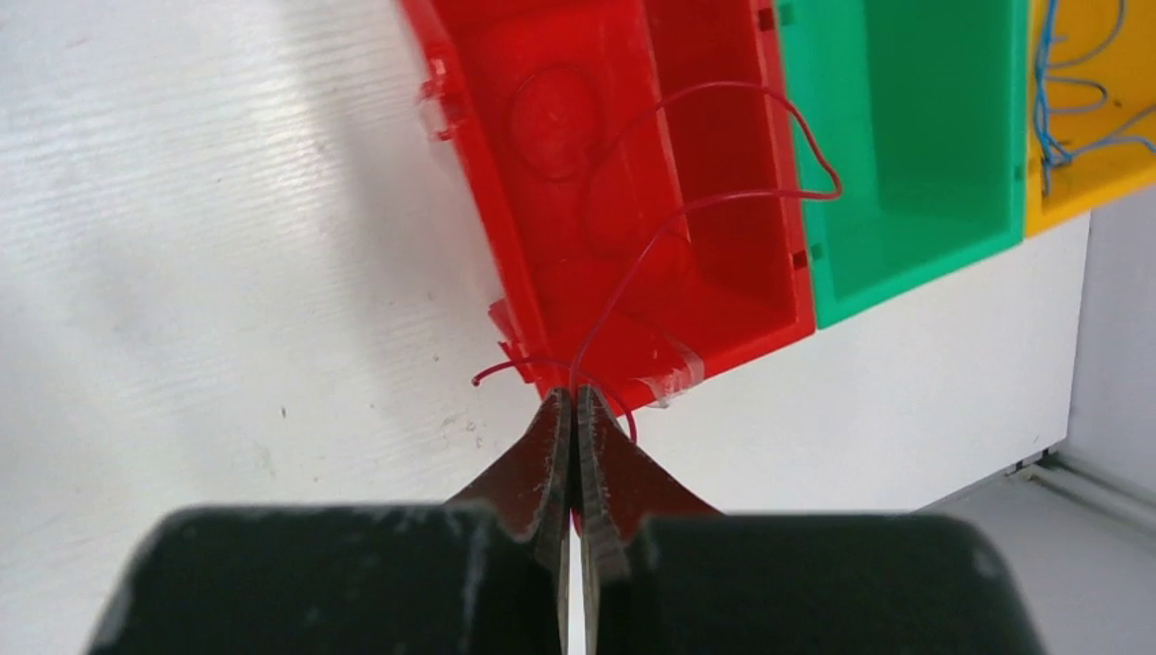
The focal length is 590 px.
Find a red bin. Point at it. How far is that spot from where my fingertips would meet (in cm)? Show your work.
Where the fingertips would meet: at (574, 403), depth ≈ 14.9 cm
Red bin: at (586, 137), depth ≈ 27.2 cm
Ahead = object depth - fingertip depth = 27.2 - 14.9 = 12.3 cm
Right of the fingertips ≈ 0.5 cm
Down from the fingertips ≈ -10.8 cm
Straight-line distance = √(ahead² + right² + down²) = √(12.3² + 0.5² + (-10.8)²) = 16.4 cm
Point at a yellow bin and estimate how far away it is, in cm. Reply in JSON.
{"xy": [1091, 184], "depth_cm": 29.0}
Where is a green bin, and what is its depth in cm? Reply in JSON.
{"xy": [927, 137], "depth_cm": 29.5}
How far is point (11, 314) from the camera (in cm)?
22.2
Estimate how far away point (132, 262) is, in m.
0.230
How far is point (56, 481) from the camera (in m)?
0.243
